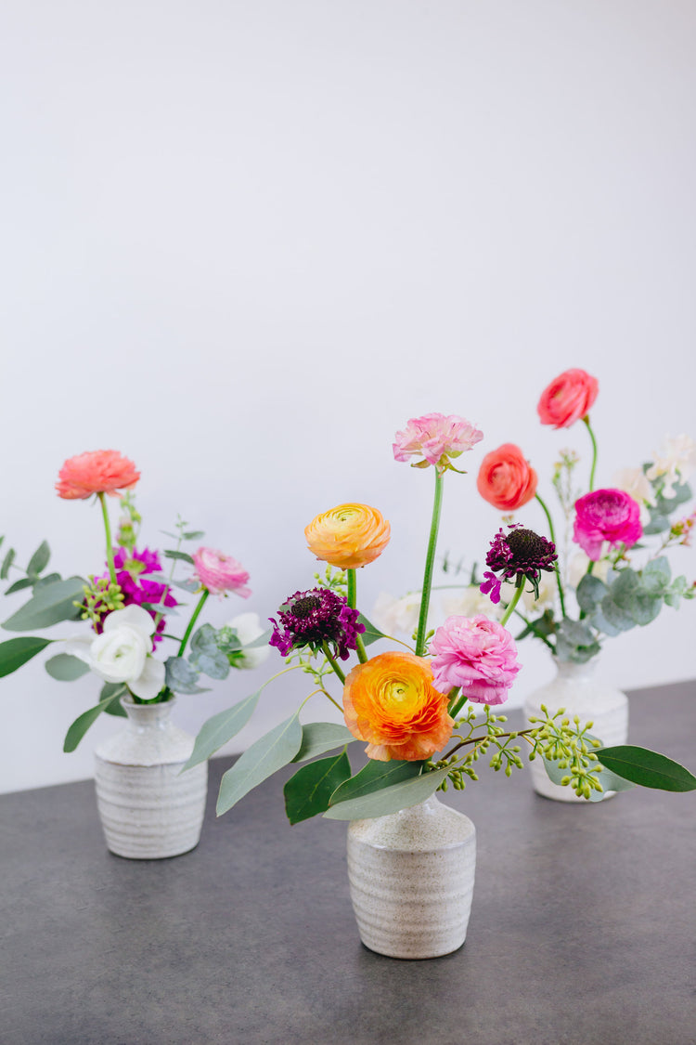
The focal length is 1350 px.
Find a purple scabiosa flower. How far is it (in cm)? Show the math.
Location: (316, 623)
Endpoints: (271, 623), (363, 624)
Size in the image = sqrt((363 - 271)^2 + (624 - 623)^2) = 92 px
Physical size ≈ 5.4 cm
Depth = focal length * physical size / size in the image = 1350 * 5.4 / 92 = 79.2 cm
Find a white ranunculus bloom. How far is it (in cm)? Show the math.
Location: (123, 652)
Endpoints: (76, 635), (162, 685)
Size in the image = sqrt((162 - 76)^2 + (685 - 635)^2) = 99 px
Physical size ≈ 7.2 cm
Depth = focal length * physical size / size in the image = 1350 * 7.2 / 99 = 98.2 cm
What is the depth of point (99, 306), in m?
1.140
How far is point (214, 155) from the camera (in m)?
1.177
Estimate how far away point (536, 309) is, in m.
1.366
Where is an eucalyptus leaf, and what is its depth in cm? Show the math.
Location: (388, 799)
Endpoints: (327, 818), (446, 775)
Size in the image = sqrt((446 - 327)^2 + (818 - 775)^2) = 127 px
Physical size ≈ 7.6 cm
Depth = focal length * physical size / size in the image = 1350 * 7.6 / 127 = 80.8 cm
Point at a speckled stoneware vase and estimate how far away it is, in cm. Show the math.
Location: (149, 786)
Endpoints: (143, 704), (153, 859)
Size in the image = sqrt((153 - 143)^2 + (859 - 704)^2) = 155 px
Physical size ≈ 11.6 cm
Depth = focal length * physical size / size in the image = 1350 * 11.6 / 155 = 101.0 cm
